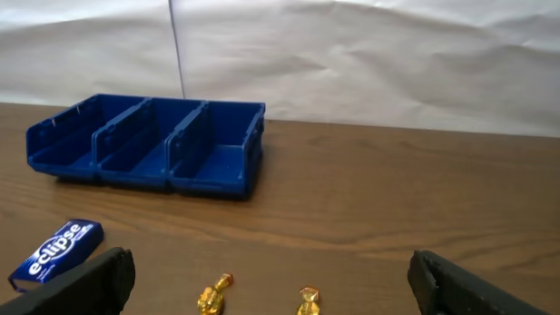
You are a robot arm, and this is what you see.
Operator: Guess how far the surface at 131,308 is from the lens.
A. 0.578 metres B. 0.173 metres C. 0.259 metres D. 0.387 metres
Robot: C
Operator: Compute the depth of the surface at 465,167 in camera coordinates.
A. 0.114 metres B. 0.233 metres C. 0.974 metres D. 0.476 metres
Robot: D
Operator: Say which is more distant from the camera: the surface at 38,202 or the surface at 529,144.
A. the surface at 38,202 B. the surface at 529,144
Robot: B
Operator: In this picture, how far from the camera is the surface at 307,104?
A. 0.589 metres B. 1.173 metres
Robot: A
Operator: Let me know whether the surface at 530,109 is farther from the camera than 1.2 metres.
A. No B. Yes
Robot: A
Operator: What is the depth value of the surface at 88,28?
A. 0.571 metres B. 0.261 metres C. 0.055 metres D. 0.119 metres
Robot: A
Operator: dist the surface at 530,109 to the surface at 38,202?
A. 0.808 metres B. 1.305 metres C. 0.500 metres D. 0.309 metres
Robot: A
Operator: Can you measure the surface at 465,167 to the surface at 307,104?
A. 0.591 metres B. 0.292 metres
Robot: B
